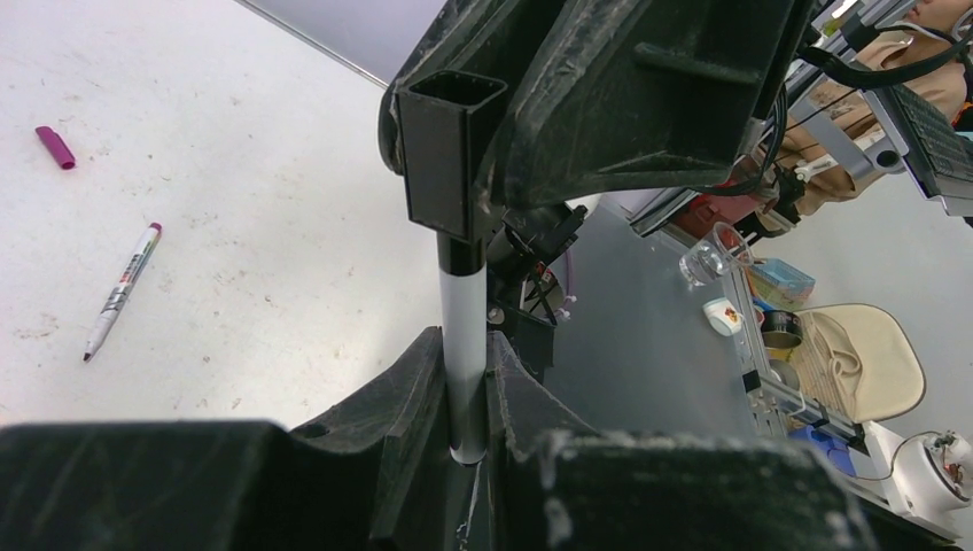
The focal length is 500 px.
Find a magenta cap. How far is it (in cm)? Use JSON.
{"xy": [54, 147], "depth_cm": 42.5}
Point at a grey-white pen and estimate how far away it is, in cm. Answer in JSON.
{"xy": [464, 327], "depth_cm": 10.1}
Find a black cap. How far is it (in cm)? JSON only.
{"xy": [442, 172], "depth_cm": 7.7}
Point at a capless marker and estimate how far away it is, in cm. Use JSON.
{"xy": [121, 293], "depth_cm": 39.0}
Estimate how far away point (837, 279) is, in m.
2.50
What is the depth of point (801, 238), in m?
2.77
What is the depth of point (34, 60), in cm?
47.0
